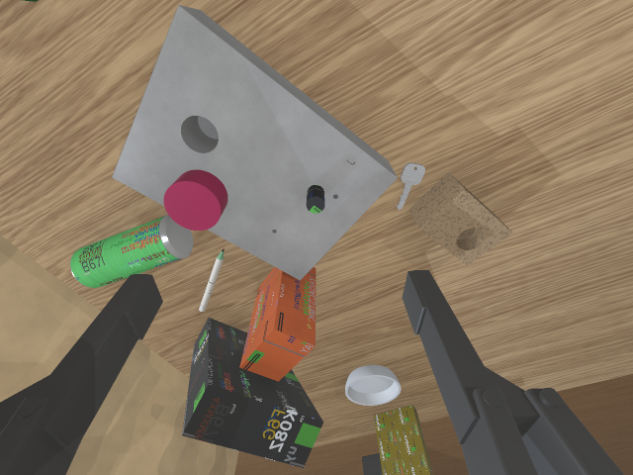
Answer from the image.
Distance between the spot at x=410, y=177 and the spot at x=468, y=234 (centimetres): 10 centimetres
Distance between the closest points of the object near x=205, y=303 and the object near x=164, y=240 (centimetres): 3 centimetres
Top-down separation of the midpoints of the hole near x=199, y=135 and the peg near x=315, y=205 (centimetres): 12 centimetres
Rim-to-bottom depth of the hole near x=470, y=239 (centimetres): 2 centimetres
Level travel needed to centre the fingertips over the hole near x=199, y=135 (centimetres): 9 centimetres
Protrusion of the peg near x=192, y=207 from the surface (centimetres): 3 centimetres
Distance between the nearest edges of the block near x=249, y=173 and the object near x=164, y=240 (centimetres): 3 centimetres
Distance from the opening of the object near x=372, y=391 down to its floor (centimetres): 2 centimetres
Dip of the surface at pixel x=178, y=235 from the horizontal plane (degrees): 90 deg
